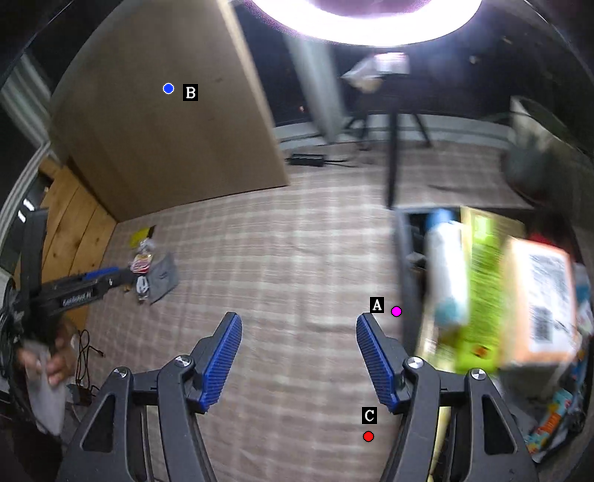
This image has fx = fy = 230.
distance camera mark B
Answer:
9.1 inches
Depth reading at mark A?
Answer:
9.2 inches
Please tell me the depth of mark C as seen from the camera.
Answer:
7.0 inches
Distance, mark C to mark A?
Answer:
5.8 inches
